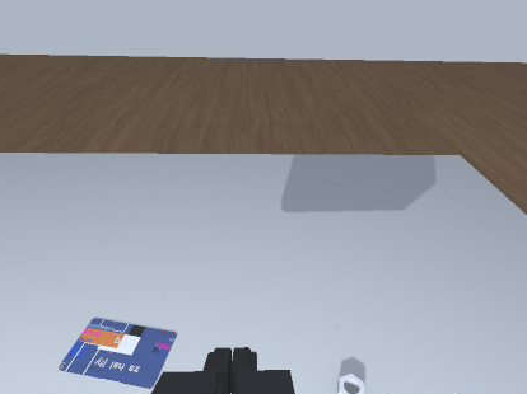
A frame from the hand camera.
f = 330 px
<question>vertical offset of the nut from the tool axis in the gripper's own frame? I need it in centimetres.</question>
<answer>down: 7.8</answer>
<question>vertical offset of the spot at pixel [514, 389] from the tool axis in the gripper's own frame? I need it in centimetres.</question>
<answer>down: 8.5</answer>
<question>Quick one: depth of the card? I need it in centimetres.</question>
<answer>28.7</answer>
<question>The nut sideways from the fingers: how far? I need it in centimetres.</question>
<answer>right: 8.9</answer>
<question>what's the side-to-side gap from the fingers to the card
I need it in centimetres.</question>
<answer>left: 10.9</answer>
<question>how much to nudge the hand left or right for the spot at pixel [514, 389]
I need it in centimetres.</question>
<answer>right: 22.4</answer>
